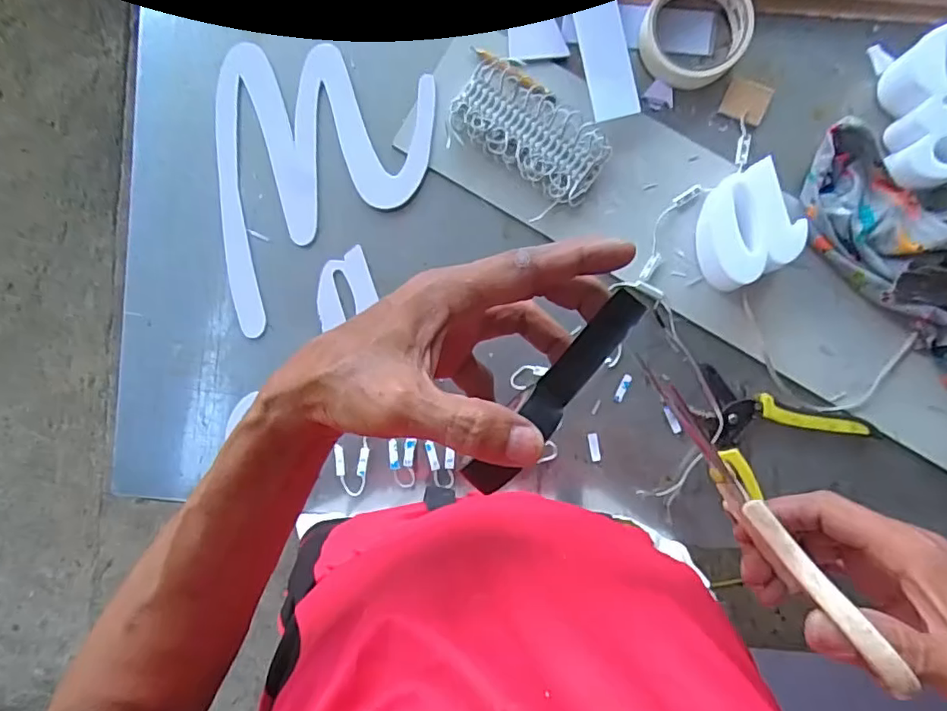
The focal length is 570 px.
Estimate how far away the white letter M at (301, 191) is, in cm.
54.2
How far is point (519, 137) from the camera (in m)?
0.50
